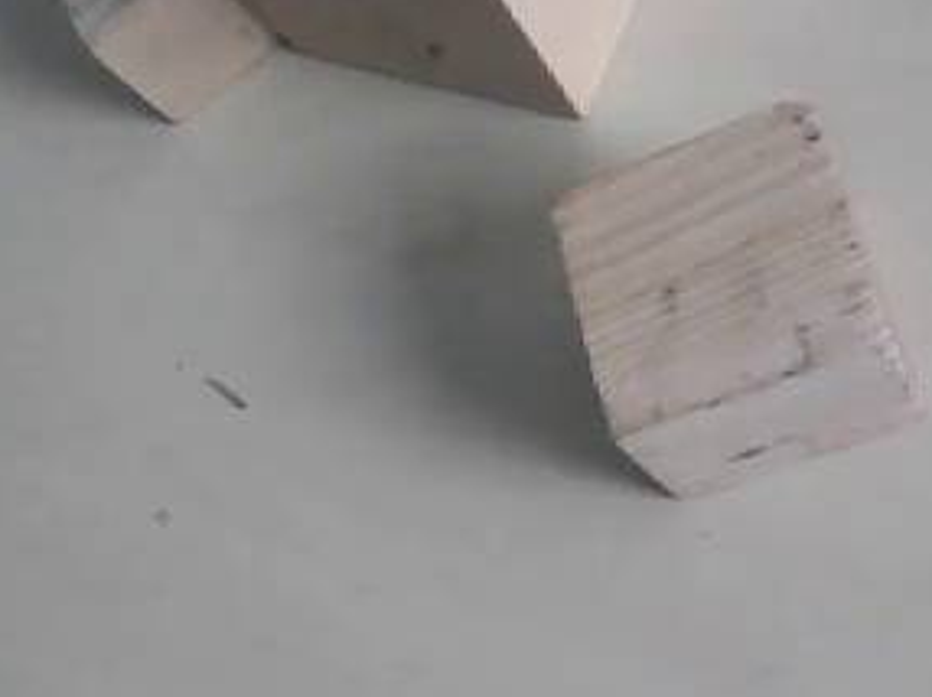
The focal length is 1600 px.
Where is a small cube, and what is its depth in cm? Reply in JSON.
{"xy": [741, 343], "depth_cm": 27.9}
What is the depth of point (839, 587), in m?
0.313
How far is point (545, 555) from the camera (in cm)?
33.9
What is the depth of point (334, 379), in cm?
37.0
